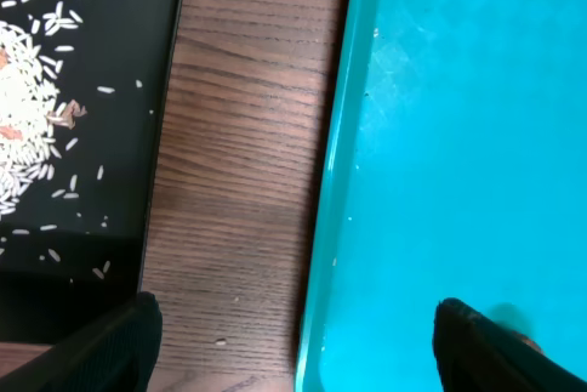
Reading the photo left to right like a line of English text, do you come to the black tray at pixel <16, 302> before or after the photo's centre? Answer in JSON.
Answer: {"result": "before"}
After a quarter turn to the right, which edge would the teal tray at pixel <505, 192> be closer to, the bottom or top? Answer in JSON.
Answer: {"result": "bottom"}
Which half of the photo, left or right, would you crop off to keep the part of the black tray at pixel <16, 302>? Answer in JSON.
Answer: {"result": "right"}
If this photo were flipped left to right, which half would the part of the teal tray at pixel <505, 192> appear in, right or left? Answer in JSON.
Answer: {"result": "left"}
